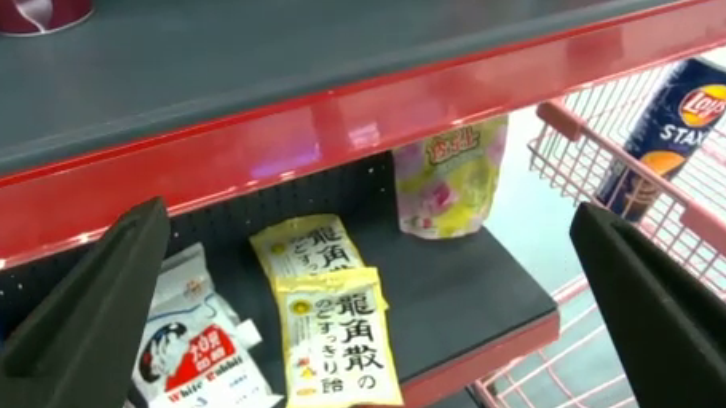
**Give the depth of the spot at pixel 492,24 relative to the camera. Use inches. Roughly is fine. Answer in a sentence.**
From where the picture was taken, the spot at pixel 492,24 is about 13 in away.

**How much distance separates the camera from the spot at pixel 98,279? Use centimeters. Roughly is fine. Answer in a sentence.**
In camera coordinates, the spot at pixel 98,279 has a depth of 9 cm.

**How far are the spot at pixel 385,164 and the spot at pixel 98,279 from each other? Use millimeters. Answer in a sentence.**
The spot at pixel 385,164 and the spot at pixel 98,279 sit about 688 mm from each other.

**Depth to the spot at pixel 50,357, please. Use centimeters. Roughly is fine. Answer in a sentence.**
From where the picture was taken, the spot at pixel 50,357 is about 8 cm away.

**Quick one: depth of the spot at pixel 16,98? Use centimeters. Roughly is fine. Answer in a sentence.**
Relative to the camera, the spot at pixel 16,98 sits at a depth of 27 cm.

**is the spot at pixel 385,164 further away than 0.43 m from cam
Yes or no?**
Yes

